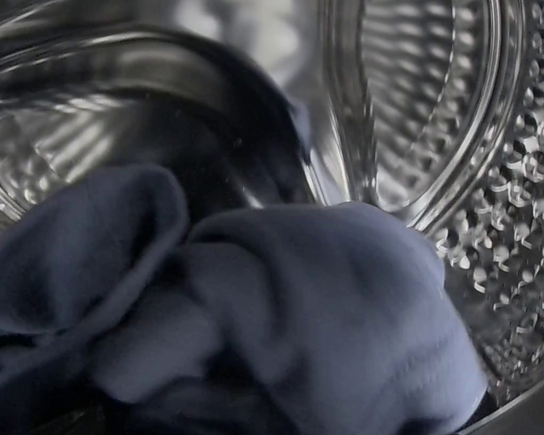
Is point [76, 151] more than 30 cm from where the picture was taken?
nope
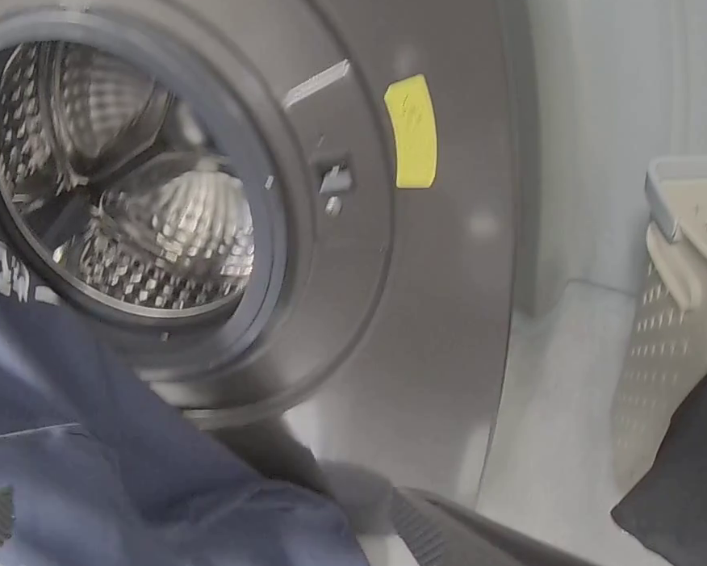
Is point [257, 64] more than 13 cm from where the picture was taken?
yep
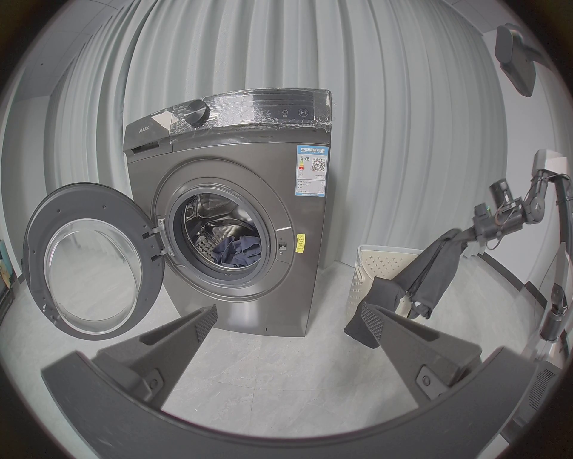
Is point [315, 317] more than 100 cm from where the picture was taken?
nope
